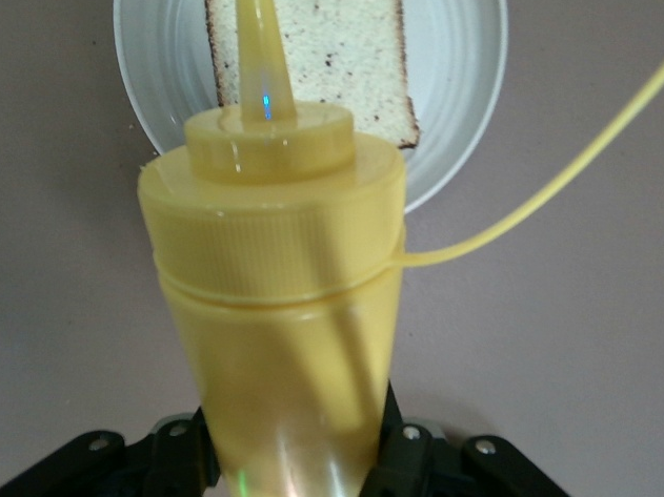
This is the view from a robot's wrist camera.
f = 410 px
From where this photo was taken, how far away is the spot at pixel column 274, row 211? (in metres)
0.068
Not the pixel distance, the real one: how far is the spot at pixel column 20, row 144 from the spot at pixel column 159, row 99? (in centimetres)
8.7
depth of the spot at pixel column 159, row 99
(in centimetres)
21.3
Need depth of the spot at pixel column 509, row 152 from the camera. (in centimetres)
25.6
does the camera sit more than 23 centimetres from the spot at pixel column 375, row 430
no
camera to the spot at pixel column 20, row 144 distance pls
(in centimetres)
22.6
